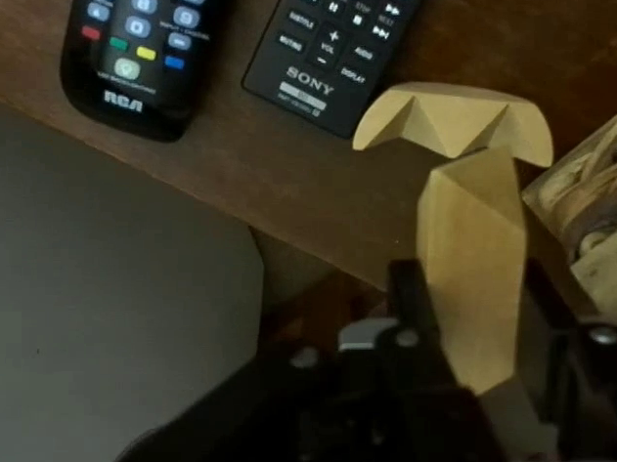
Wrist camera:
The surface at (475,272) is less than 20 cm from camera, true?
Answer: yes
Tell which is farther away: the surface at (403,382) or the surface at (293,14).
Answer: the surface at (293,14)
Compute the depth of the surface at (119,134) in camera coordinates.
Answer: 28.6 cm
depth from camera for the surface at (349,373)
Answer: 12.5 cm
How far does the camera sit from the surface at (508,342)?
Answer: 17.2 cm
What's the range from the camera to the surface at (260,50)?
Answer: 25.5 cm
